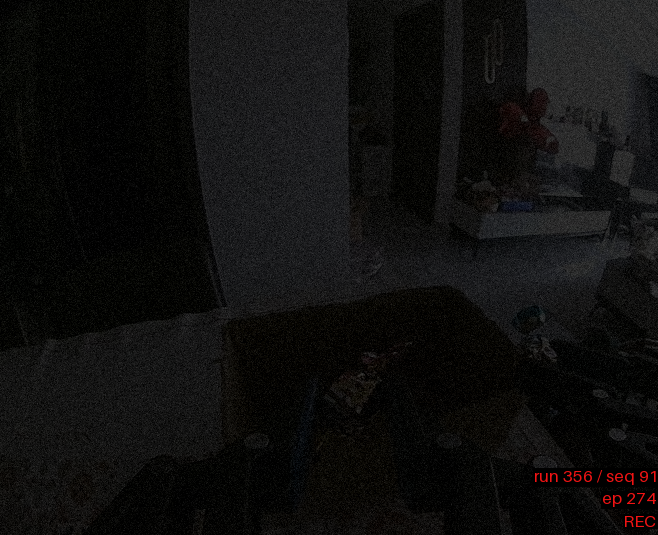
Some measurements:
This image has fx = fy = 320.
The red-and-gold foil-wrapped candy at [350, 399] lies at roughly 11 centimeters from the camera.
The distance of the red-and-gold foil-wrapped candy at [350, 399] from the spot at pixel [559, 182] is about 327 centimeters.
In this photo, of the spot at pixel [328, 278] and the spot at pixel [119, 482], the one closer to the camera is the spot at pixel [119, 482].
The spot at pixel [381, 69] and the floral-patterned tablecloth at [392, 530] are 383 centimeters apart.
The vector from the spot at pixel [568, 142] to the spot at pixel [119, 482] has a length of 347 centimeters.
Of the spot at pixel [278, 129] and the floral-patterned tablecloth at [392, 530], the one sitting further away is the spot at pixel [278, 129].
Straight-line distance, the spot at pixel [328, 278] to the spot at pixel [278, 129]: 72 centimeters.
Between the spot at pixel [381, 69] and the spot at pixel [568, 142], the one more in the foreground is the spot at pixel [568, 142].
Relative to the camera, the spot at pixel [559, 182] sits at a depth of 240 centimeters.
